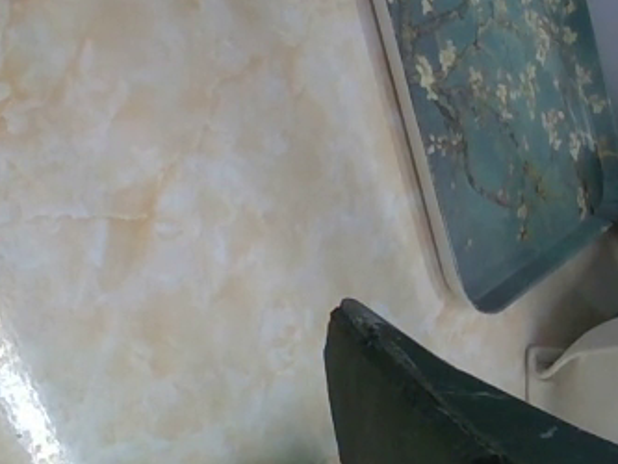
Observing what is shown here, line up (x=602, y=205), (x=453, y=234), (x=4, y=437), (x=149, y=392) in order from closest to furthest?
1. (x=4, y=437)
2. (x=149, y=392)
3. (x=453, y=234)
4. (x=602, y=205)

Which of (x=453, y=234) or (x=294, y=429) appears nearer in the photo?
(x=294, y=429)

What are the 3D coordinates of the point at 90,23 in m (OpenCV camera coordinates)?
(-0.113, -0.108, 0.401)

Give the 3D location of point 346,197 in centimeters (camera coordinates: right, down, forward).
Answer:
(2.2, -2.3, 54.5)

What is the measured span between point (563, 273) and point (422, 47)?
26.0cm

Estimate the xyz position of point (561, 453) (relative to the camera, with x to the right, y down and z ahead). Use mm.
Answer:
(24, 22, 86)

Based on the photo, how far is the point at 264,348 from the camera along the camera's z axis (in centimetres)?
47.9

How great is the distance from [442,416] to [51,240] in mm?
313

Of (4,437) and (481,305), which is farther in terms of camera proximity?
(481,305)

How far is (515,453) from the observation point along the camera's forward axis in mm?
85

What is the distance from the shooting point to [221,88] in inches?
18.42

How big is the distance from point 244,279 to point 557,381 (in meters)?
0.342

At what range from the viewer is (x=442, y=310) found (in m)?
0.617

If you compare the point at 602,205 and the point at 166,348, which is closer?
the point at 166,348

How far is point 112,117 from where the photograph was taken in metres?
0.407

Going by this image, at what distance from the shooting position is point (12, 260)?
1.175 ft

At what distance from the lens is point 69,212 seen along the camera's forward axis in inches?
15.10

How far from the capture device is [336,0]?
554mm

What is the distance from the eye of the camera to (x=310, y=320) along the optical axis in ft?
1.675

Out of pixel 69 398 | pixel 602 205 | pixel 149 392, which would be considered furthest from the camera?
pixel 602 205

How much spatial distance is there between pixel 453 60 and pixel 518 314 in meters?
0.212

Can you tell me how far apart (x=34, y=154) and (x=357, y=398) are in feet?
0.936

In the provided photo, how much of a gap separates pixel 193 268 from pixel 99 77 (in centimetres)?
11.6
